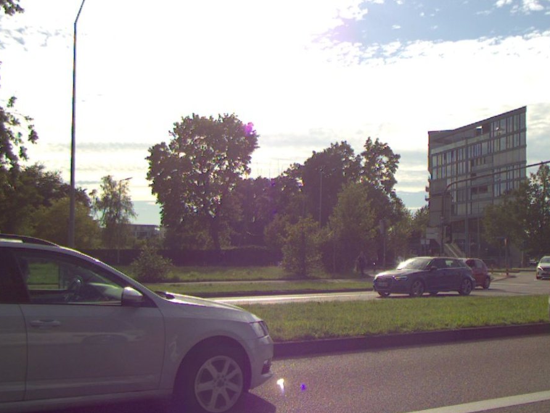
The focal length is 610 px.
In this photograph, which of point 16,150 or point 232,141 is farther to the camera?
point 232,141

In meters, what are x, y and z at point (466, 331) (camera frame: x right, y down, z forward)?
(3.11, 1.95, 9.75)

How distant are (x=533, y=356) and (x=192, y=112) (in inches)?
2950

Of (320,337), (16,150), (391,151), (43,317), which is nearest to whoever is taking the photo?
(43,317)

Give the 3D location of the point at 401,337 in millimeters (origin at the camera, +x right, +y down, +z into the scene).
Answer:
(1922, 1903, 9078)

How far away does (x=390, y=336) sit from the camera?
8944 millimetres

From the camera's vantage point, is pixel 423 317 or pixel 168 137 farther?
pixel 168 137

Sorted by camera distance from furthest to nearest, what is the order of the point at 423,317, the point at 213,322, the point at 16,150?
the point at 16,150 > the point at 423,317 > the point at 213,322

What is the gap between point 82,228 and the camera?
79.5 m

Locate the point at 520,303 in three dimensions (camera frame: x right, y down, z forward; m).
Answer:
(5.20, 1.97, 12.72)

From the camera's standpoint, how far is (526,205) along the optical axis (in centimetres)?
7946

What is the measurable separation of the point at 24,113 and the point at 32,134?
87 cm

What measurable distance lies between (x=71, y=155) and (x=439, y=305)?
14.9m

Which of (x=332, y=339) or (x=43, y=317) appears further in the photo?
(x=332, y=339)

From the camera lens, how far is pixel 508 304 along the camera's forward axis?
12536 millimetres

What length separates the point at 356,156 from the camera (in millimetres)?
77143

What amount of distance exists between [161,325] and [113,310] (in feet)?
1.31

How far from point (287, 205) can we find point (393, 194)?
13852 millimetres

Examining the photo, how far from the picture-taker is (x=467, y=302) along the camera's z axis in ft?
42.7

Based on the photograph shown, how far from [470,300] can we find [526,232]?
7086cm

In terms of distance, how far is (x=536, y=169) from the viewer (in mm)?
79728

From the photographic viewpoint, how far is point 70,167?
22.0 m

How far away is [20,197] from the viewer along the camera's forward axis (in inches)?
3133
